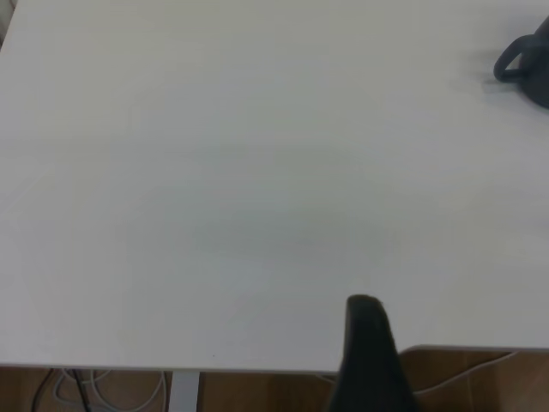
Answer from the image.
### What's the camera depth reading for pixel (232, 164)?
0.526 m

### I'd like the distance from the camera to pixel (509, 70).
0.549 m

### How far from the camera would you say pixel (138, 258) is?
0.481 m

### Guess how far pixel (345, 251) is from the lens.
0.486 m

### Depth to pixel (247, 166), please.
0.526 m

